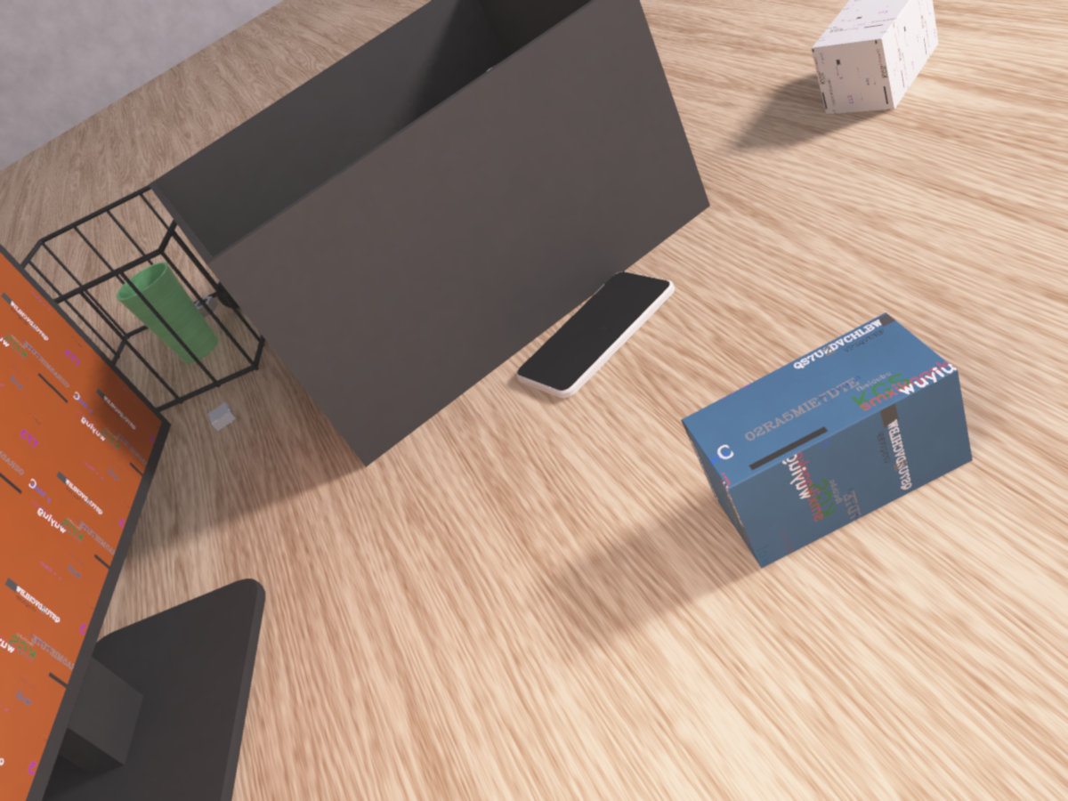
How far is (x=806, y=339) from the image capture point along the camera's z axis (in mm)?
642

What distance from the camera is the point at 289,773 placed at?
55.2 cm

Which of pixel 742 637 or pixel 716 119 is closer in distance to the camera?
pixel 742 637

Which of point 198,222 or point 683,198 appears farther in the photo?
point 198,222

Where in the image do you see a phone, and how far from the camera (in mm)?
[594, 334], 744 mm

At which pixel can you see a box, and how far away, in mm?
[831,437], 471 mm

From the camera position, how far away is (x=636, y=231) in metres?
0.800

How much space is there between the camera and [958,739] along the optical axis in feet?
1.333

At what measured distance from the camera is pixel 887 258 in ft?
2.198

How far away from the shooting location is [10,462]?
0.602 metres

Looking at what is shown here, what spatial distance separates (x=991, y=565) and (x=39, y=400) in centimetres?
64.2

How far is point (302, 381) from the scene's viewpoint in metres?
0.697

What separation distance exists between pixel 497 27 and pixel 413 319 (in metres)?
0.409

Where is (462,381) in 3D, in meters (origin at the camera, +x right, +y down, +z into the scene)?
(-0.063, -0.017, 0.770)

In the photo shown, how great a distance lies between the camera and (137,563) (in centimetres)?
79.6

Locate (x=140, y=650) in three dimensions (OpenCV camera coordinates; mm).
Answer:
(-308, 195, 688)

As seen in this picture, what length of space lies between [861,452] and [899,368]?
5.1 centimetres

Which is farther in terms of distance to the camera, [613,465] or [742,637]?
[613,465]

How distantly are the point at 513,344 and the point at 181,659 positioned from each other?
0.367m
